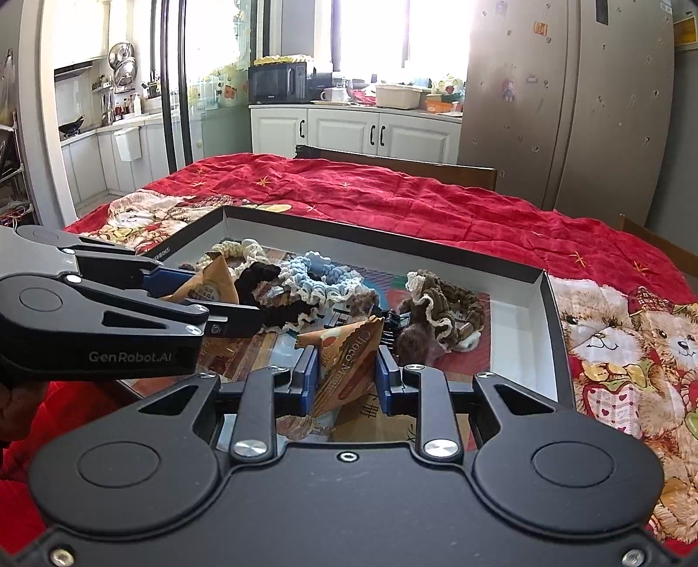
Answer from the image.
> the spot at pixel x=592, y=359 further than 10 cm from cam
yes
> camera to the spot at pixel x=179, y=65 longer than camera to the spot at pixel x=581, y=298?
yes
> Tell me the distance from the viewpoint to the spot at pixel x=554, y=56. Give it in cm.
81.8 cm
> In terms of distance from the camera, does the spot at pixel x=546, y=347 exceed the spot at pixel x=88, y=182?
no
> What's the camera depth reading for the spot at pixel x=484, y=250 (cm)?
33.1 cm
